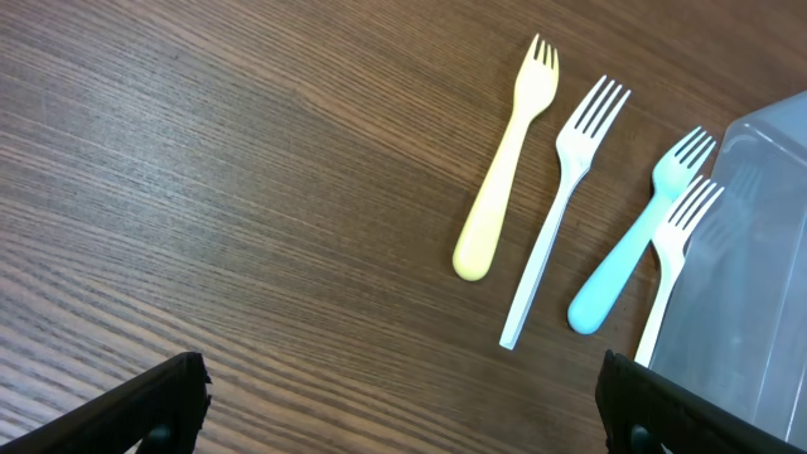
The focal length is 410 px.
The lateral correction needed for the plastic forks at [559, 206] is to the right.
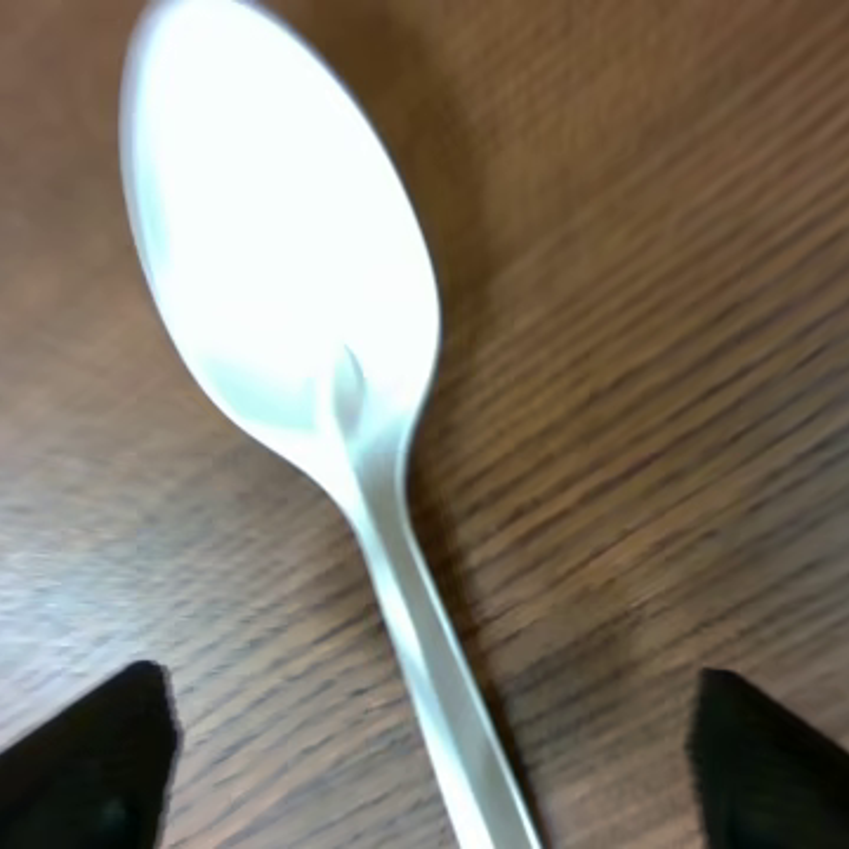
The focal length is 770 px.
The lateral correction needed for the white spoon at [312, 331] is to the left.
